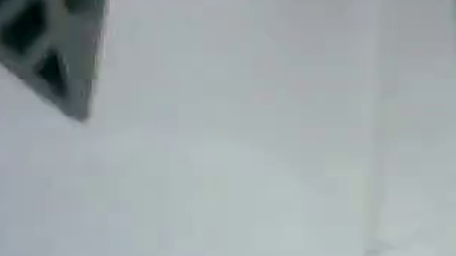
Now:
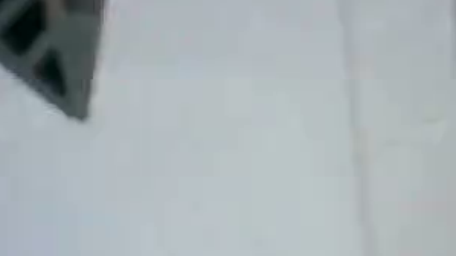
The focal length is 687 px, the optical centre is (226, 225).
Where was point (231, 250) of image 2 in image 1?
[226, 219]
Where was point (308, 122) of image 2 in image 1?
[340, 102]
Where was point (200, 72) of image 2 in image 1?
[229, 39]
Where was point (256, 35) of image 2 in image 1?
[297, 15]
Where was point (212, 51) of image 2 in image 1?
[246, 22]
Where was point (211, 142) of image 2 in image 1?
[226, 106]
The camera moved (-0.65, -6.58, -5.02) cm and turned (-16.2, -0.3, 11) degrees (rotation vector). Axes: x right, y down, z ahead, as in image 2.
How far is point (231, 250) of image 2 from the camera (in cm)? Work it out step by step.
In image 1: (226, 219)
Lens distortion: small
Without the rotation = (226, 219) rotated by (16.2, 0.3, -11) degrees = (209, 20)
Shift in y = 20 - 250 = -230 px
Pixels from centre = 20 - 225 = -205 px
Depth = (focal length * move down - pixels from centre * move ahead) / shift = (687 * (-6.58) - (-205) * (-5.02)) / (-230) = (-4520.46 - 1029.1) / (-230) = -5549.56 / (-230) = 24.1 cm
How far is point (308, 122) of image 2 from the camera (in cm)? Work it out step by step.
In image 1: (340, 102)
Lens distortion: small
Without the rotation = (340, 102) rotated by (16.2, 0.3, -11) degrees = (307, -137)
Shift in y = -137 - 122 = -259 px
Pixels from centre = -137 - 225 = -362 px
Depth = (focal length * move down - pixels from centre * move ahead) / shift = (687 * (-6.58) - (-362) * (-5.02)) / (-259) = (-4520.46 - 1817.24) / (-259) = -6337.7 / (-259) = 24.5 cm
